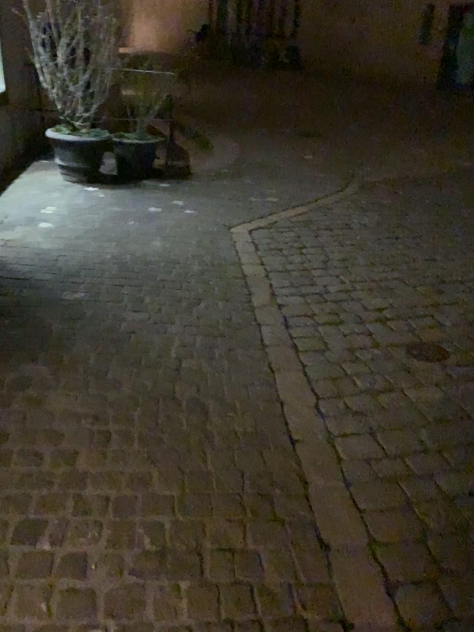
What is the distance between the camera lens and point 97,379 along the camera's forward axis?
2.47m

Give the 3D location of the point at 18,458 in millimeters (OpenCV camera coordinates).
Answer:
(-702, 457, 1992)

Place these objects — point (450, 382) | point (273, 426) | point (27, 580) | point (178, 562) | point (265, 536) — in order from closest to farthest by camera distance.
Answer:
point (27, 580) < point (178, 562) < point (265, 536) < point (273, 426) < point (450, 382)

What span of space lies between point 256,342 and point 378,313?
0.78m

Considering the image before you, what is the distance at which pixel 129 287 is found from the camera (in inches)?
132

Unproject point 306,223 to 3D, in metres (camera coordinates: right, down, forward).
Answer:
(0.54, -0.72, 4.77)

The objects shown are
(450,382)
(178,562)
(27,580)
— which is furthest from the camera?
(450,382)

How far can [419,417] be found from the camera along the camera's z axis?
7.89 ft

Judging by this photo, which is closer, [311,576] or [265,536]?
[311,576]

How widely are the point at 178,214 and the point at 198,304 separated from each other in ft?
5.70

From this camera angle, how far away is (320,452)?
2.18 m

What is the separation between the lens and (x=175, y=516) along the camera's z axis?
1842 millimetres

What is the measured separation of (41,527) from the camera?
5.72ft

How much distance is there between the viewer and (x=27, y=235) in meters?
3.98

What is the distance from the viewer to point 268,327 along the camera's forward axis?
10.0 feet

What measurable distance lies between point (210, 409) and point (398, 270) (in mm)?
2016

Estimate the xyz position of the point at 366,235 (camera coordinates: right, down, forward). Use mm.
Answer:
(961, -600, 4552)

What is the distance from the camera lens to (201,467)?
2.06m

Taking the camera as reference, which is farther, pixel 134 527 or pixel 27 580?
pixel 134 527

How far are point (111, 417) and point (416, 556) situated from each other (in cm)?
111

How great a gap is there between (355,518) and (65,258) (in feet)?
7.98

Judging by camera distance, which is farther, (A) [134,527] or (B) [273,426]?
(B) [273,426]

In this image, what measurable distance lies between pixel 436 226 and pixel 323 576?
12.0ft
